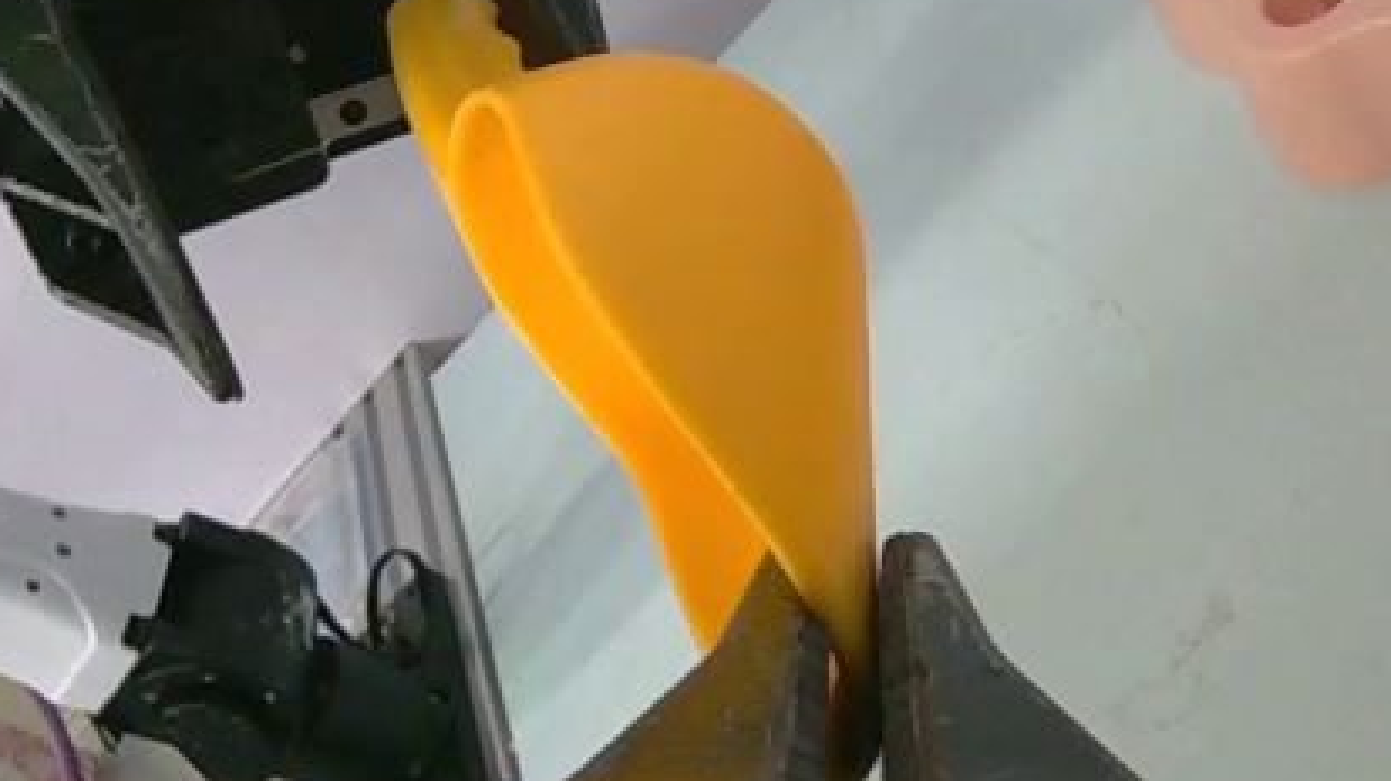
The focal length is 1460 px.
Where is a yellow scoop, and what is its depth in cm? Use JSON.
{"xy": [648, 203], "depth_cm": 15.6}
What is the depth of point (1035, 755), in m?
0.088
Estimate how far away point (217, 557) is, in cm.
57.7
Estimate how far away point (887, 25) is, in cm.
71.2
